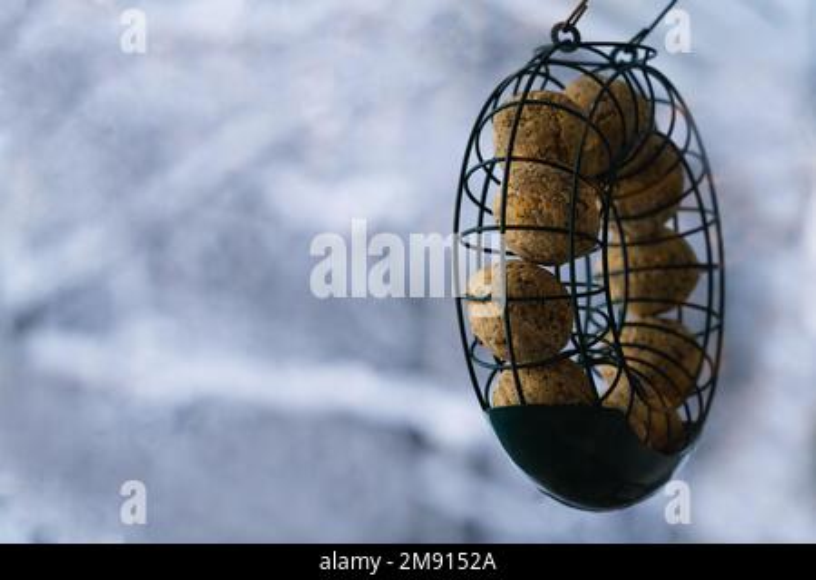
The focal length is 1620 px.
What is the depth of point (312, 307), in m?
1.357
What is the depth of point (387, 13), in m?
1.375
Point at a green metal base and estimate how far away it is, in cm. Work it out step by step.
Pixel: (582, 454)
Opposite edges: (488, 419), (664, 483)
Size in the image = sqrt((664 - 488)^2 + (483 - 419)^2) = 187 px
Real size ≈ 10.3 cm
Distance from the camera = focal length * real size / size in the image = 1620 * 10.3 / 187 = 89.2 cm
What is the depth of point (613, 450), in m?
0.888
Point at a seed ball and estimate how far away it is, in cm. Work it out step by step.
Pixel: (543, 131)
Opposite edges: (495, 113), (604, 165)
Size in the image = sqrt((604 - 495)^2 + (165 - 113)^2) = 121 px
Real size ≈ 6.8 cm
Distance from the camera = focal length * real size / size in the image = 1620 * 6.8 / 121 = 91.0 cm
